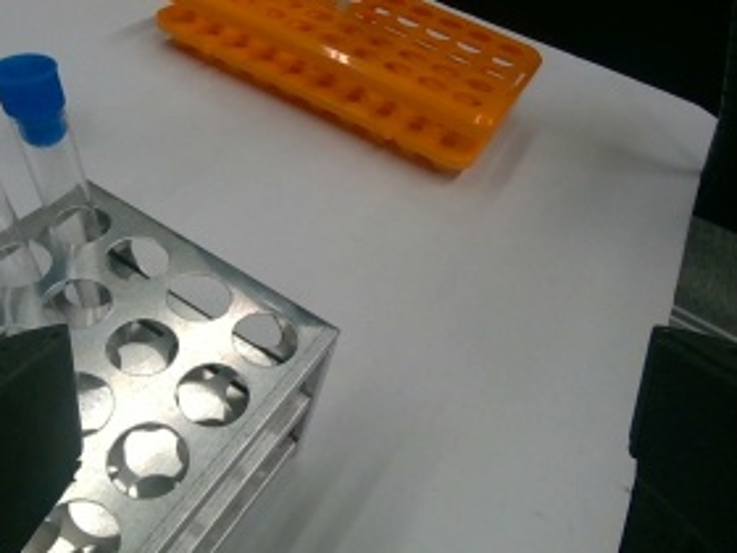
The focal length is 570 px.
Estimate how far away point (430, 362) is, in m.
0.260
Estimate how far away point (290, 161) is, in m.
0.338
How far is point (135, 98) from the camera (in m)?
0.353
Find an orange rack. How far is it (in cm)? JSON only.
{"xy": [398, 67], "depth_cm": 34.0}
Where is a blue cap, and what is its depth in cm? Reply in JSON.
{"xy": [25, 75], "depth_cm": 14.0}
